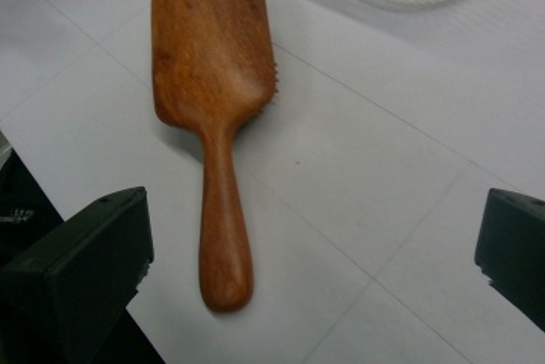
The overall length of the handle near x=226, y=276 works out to 9.9 centimetres.
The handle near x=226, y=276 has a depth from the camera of 17.4 centimetres.
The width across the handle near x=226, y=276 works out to 2.3 centimetres.
